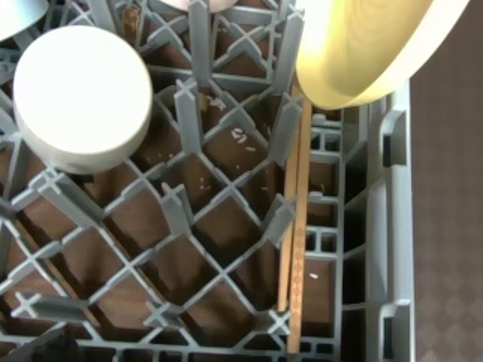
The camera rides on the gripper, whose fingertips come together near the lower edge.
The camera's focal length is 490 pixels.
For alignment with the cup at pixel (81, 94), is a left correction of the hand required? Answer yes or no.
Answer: Yes.
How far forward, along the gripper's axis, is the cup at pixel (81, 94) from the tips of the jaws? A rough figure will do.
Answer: 5 inches.
